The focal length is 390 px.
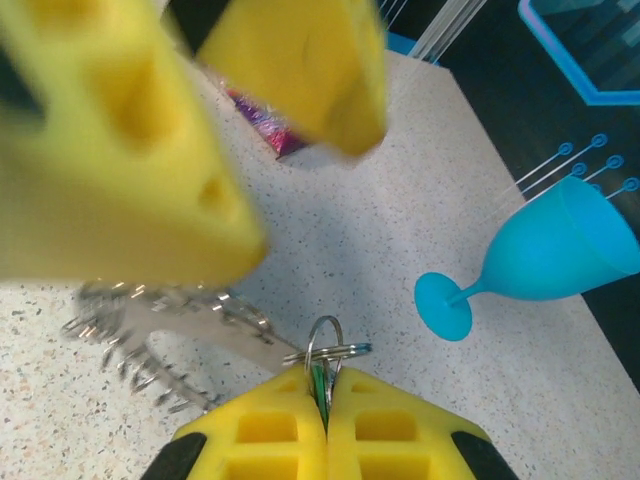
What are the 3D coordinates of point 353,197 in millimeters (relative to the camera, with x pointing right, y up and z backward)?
(34, 50, -423)

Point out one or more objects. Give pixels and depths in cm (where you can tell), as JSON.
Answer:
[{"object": "keyring", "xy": [170, 320]}, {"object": "goblet", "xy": [540, 260], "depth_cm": 28.6}, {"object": "table", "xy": [380, 220], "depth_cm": 42.5}, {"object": "keys", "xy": [322, 372], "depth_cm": 8.7}]

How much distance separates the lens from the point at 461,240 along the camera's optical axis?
18.81 inches

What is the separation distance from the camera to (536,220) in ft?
0.945

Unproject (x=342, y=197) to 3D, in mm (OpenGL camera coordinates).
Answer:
(22, 49, -414)

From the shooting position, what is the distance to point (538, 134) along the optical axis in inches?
23.58

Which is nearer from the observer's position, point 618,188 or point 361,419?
point 361,419

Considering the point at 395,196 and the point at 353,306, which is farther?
the point at 395,196

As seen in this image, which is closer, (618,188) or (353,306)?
(353,306)

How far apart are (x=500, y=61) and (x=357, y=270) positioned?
1.660 feet

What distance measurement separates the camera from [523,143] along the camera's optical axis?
2.030 feet

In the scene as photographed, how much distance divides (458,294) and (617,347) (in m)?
0.299

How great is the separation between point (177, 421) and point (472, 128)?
0.616 m

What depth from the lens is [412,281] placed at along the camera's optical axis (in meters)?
0.401

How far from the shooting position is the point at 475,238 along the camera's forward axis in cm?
49.4

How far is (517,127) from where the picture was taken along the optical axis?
626mm

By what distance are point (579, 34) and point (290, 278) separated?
55.4 centimetres

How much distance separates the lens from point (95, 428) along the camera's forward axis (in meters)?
0.220
